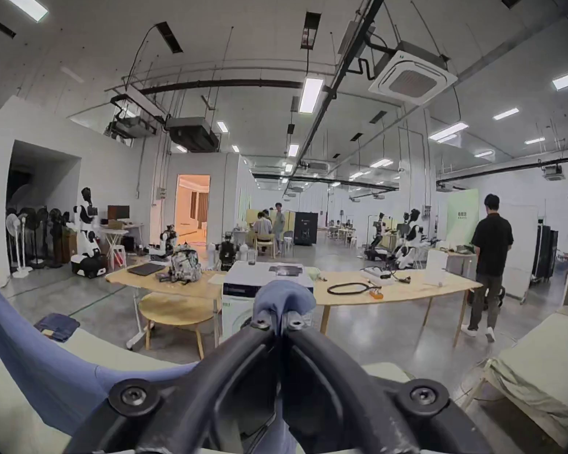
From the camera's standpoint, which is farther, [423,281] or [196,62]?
[196,62]

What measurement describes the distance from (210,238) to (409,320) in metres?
5.477

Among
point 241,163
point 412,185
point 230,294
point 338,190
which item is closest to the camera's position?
point 230,294

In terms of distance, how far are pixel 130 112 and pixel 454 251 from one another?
8.560 meters

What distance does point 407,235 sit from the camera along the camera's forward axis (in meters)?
3.665

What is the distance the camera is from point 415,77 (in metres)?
1.917

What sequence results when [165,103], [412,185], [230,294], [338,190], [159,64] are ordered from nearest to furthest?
[230,294]
[159,64]
[165,103]
[412,185]
[338,190]

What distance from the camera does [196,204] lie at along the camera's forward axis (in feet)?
20.411

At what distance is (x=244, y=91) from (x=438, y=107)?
643.6 cm

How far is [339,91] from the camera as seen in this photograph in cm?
526.9

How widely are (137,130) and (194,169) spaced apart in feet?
6.931

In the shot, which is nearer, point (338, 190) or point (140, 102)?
point (140, 102)

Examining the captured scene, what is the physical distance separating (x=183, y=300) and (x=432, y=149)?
295.13 inches

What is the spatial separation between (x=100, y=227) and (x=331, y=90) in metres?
5.532

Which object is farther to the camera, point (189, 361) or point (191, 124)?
point (191, 124)

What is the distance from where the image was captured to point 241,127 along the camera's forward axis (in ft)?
26.458

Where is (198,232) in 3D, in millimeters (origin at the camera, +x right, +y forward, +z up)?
(-2741, 6263, -173)

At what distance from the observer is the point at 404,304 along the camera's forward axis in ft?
9.399

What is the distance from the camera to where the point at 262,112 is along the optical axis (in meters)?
6.983

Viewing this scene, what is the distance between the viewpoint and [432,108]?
195.38 inches

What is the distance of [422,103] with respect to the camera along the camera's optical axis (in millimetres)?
2472

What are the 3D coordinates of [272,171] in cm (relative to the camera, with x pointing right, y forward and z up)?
(-46.2, 849.4, 234.3)

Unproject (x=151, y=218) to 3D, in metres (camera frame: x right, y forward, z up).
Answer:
(-3.797, 5.181, 0.211)
